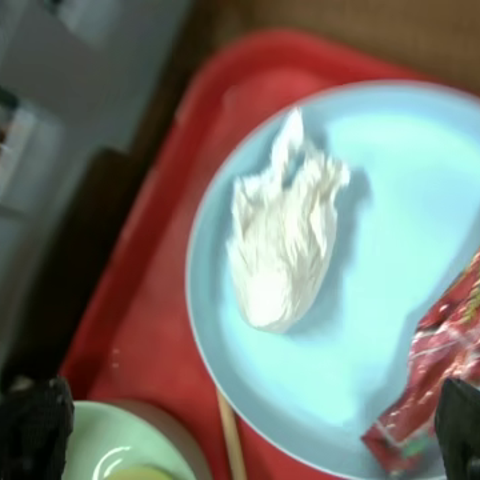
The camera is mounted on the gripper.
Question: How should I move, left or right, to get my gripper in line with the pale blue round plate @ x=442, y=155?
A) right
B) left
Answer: A

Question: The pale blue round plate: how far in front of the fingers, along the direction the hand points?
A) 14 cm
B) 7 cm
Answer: A

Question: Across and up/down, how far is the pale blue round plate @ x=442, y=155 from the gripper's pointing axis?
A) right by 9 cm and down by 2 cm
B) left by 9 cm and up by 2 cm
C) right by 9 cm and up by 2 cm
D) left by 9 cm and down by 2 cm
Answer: C

